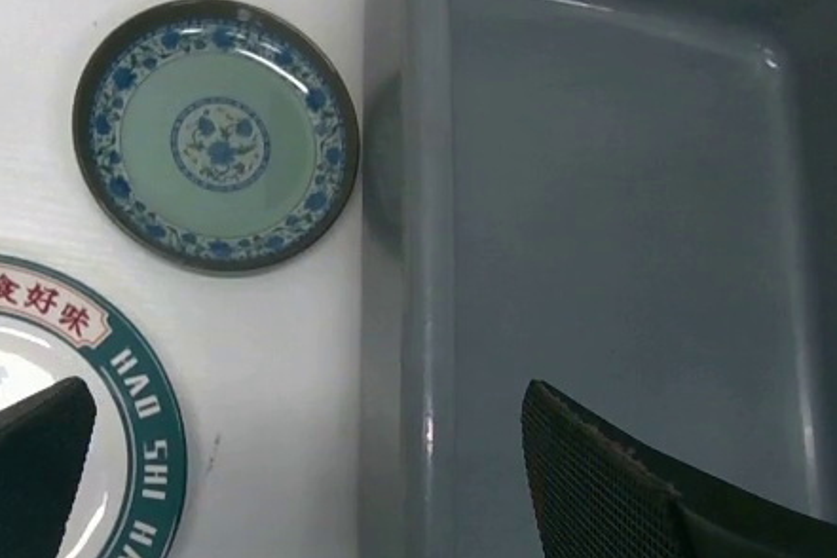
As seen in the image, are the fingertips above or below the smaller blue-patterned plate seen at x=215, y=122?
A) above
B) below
B
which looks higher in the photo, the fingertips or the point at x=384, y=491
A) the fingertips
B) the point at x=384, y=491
A
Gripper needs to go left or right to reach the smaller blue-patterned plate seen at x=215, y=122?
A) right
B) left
B
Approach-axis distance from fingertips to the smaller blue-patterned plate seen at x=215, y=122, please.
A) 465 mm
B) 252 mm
B
